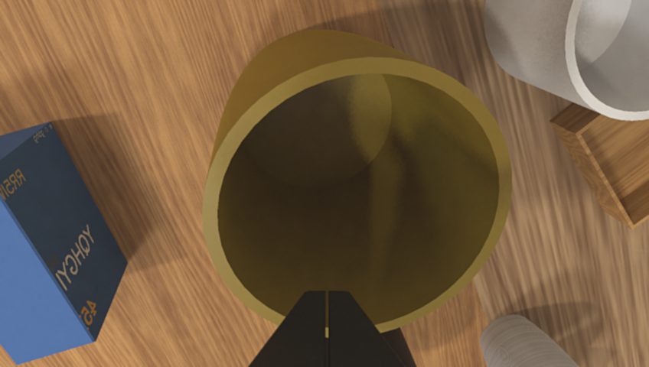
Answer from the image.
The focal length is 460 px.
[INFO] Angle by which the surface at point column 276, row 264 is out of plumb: 1 degree
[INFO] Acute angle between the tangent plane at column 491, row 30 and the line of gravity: 0 degrees
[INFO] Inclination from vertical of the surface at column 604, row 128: 90 degrees
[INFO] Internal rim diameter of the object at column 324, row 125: 3.6 inches
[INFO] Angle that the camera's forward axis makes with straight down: 26 degrees
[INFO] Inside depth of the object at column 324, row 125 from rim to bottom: 4.3 inches
